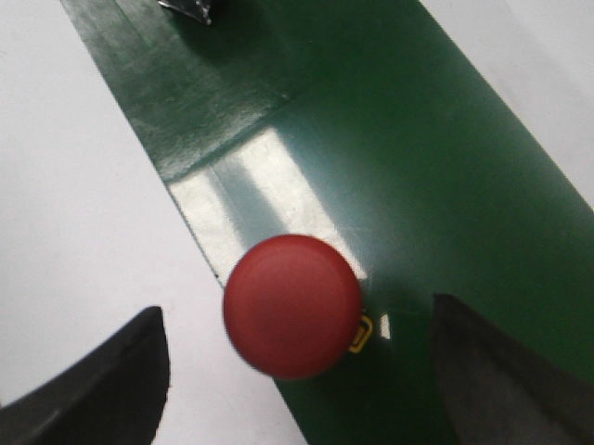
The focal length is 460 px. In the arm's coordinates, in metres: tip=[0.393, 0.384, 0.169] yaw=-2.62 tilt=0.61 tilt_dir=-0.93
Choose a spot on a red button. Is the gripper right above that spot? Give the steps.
Red button: pixel (291, 301)
Going straight down, the gripper lands at: (305, 337)
Gap right in the picture ≈ 0.000 m
Gap up in the picture ≈ 0.007 m
Picture right, in the arm's axes = (cos(yaw), sin(yaw)) = (cos(-2.62), sin(-2.62)) = (-0.867, -0.498)
Picture up, in the arm's axes = (-sin(yaw), cos(yaw)) = (0.498, -0.867)
Move = gap right · picture right + gap up · picture up = 0.000 · (-0.867, -0.498) + 0.007 · (0.498, -0.867) = (0.003, -0.006) m
Goal = tip + move = (0.393, 0.384) + (0.003, -0.006) = (0.396, 0.378) m
Length of the move = √(0.003² + (-0.006)²) = 0.007 m
Lined up (within 0.02 m)? 0.007 < 0.02, so yes
